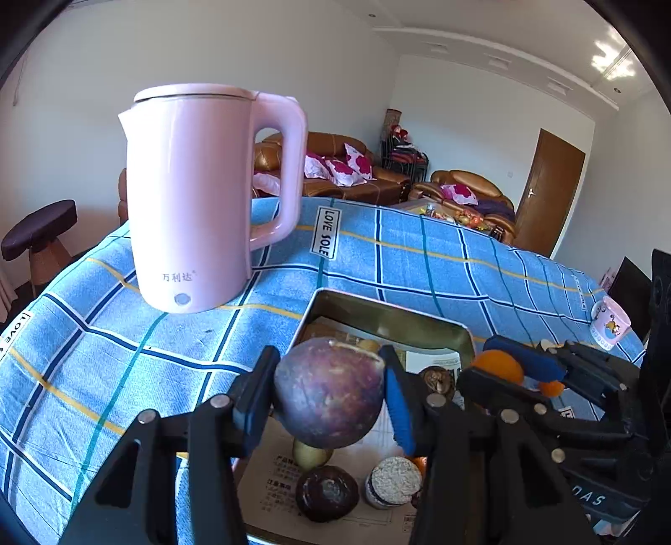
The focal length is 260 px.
Looking through the camera, the tin at (x=390, y=323) is about 235 mm away.
In camera coordinates, the pink kettle at (x=196, y=197) has a depth of 187 mm.
The estimated depth of point (x=480, y=184) from the camera is 3080 mm.
